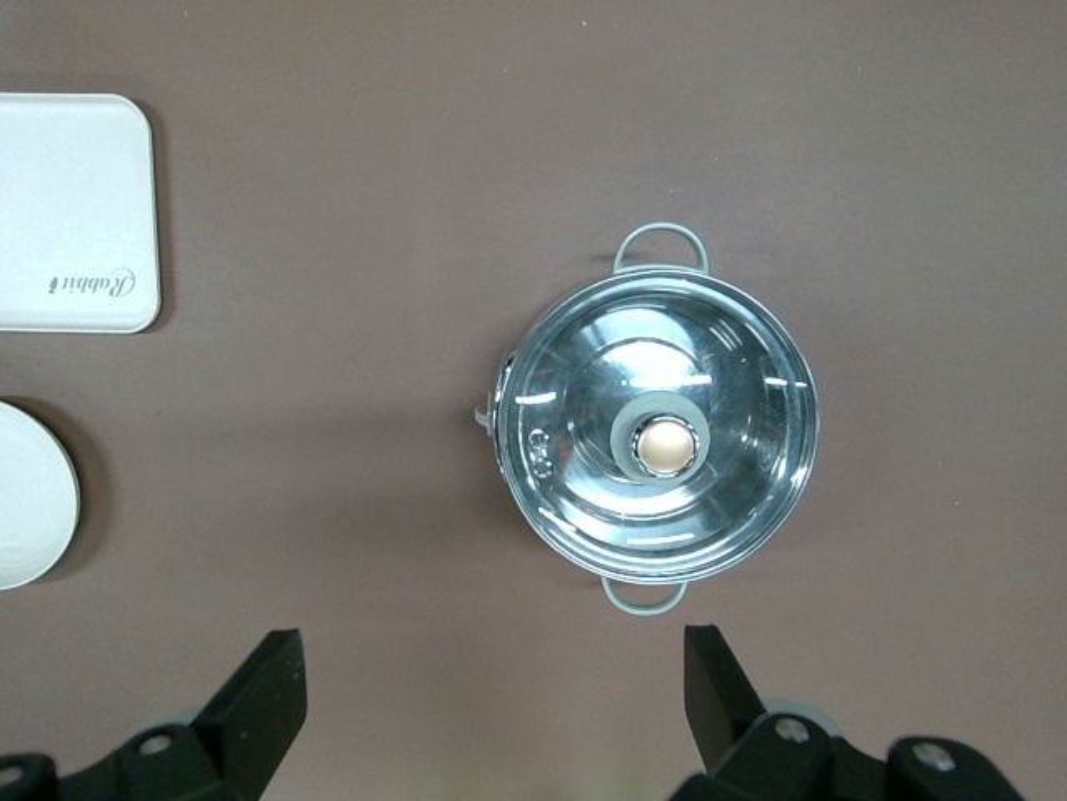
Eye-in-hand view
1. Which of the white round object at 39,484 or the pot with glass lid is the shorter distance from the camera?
The closer one is the pot with glass lid.
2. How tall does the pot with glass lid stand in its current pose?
Its top is 182 mm up.
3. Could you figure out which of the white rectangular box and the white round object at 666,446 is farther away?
That would be the white rectangular box.
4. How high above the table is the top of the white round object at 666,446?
It reaches 183 mm.
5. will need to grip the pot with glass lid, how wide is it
It's about 242 mm across.
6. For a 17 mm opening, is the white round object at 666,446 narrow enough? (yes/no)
no
